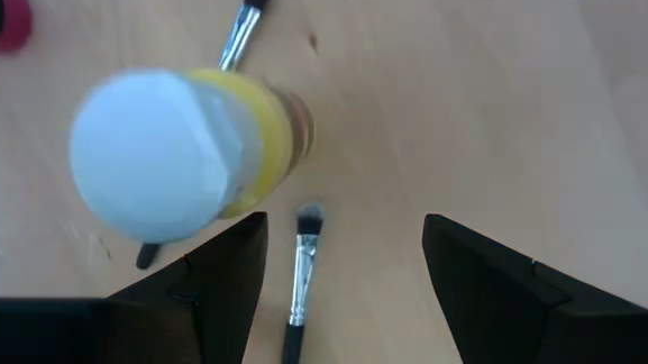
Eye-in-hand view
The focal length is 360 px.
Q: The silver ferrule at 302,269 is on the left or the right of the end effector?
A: Left
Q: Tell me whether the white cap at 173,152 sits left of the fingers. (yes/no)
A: Yes
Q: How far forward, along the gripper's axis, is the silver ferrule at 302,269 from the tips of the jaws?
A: ~35 millimetres
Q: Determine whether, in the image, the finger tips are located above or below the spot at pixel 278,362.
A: Above
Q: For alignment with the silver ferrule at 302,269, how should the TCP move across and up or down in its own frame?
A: 14 millimetres left / 40 millimetres down
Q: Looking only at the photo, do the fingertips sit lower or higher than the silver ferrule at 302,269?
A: Higher
